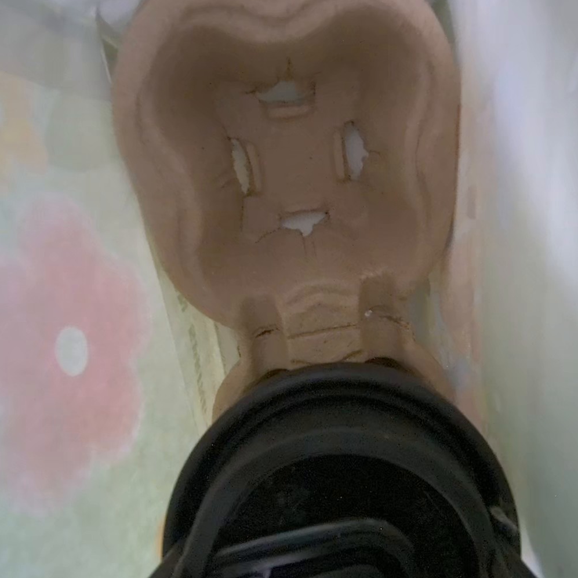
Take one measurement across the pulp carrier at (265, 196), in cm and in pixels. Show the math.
Actual size ≈ 10.4 cm
Endpoints: (137, 196), (455, 196)
Apparent size = 455 − 137 = 318 px
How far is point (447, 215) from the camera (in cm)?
13.1
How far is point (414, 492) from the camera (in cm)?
7.4
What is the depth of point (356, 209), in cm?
14.7
